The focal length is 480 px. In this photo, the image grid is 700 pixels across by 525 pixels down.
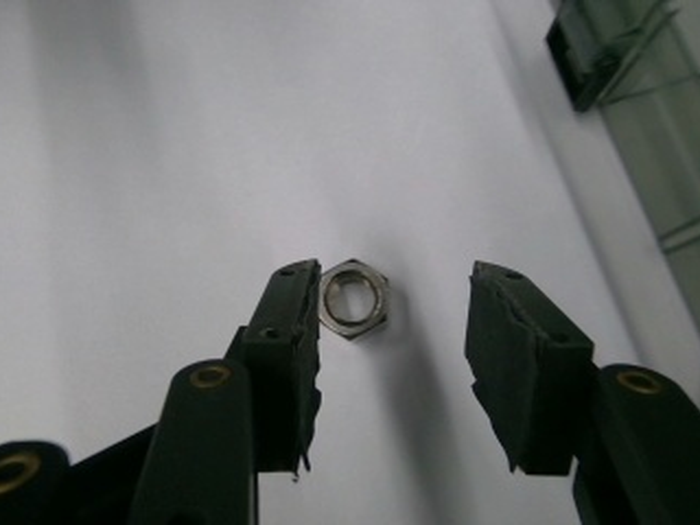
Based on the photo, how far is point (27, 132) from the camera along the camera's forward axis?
0.553 feet

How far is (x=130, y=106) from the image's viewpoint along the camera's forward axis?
16.7 centimetres

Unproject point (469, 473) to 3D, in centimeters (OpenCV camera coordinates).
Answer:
(3.3, 5.8, 13.1)

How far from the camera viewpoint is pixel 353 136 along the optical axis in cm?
15.6

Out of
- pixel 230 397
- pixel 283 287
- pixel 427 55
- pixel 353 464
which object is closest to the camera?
pixel 230 397

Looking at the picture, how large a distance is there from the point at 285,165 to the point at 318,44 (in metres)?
0.045

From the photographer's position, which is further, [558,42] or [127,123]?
[127,123]

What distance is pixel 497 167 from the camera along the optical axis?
14.9 cm

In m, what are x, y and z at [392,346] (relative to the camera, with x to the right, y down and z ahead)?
(0.013, 0.025, 0.140)

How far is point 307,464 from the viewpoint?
132 millimetres

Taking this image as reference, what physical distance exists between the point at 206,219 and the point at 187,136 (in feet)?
0.103

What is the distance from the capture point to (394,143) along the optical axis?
154 millimetres

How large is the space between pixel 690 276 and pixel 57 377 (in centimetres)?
18.8

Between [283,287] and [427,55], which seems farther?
[427,55]

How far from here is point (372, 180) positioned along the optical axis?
0.498ft

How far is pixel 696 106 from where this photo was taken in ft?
0.354

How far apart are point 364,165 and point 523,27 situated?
0.234 feet

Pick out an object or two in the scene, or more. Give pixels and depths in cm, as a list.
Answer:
- small steel hex nut (355, 298): 14.4 cm
